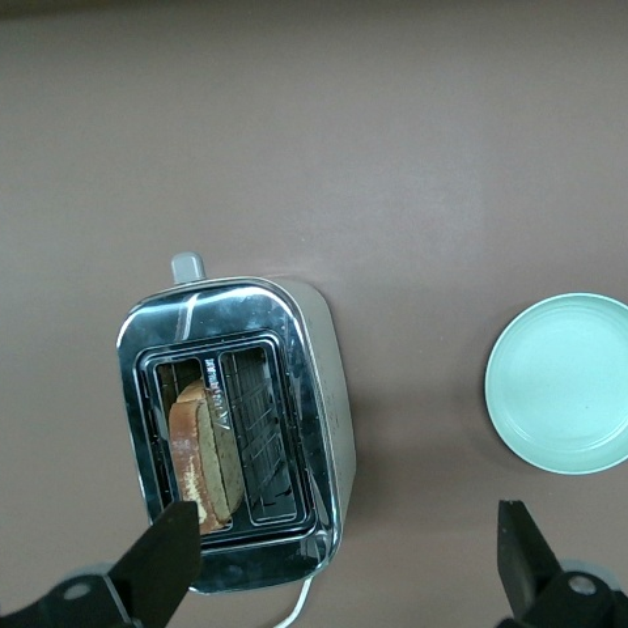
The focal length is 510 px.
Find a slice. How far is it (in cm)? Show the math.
Position in the image: (204, 454)
Opposite edges: (189, 386), (221, 526)
Size in the image = √((221 − 189)² + (526 − 386)²) = 144 px
Real size ≈ 10.6 cm
Depth = focal length × real size / size in the image = 510 × 10.6 / 144 = 37.5 cm
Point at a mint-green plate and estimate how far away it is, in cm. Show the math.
Position in the image: (577, 373)
Opposite edges: (577, 293), (577, 472)
Size in the image = 472 − 293 = 179 px
Real size ≈ 19.8 cm
Depth = focal length × real size / size in the image = 510 × 19.8 / 179 = 56.4 cm
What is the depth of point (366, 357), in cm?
56.9
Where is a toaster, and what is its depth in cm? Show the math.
Position in the image: (254, 336)
Opposite edges: (215, 281), (267, 585)
Size in the image = √((267 − 215)² + (585 − 281)²) = 308 px
Real size ≈ 24.5 cm
Depth = focal length × real size / size in the image = 510 × 24.5 / 308 = 40.6 cm
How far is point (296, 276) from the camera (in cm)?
56.5
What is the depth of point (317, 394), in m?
0.40
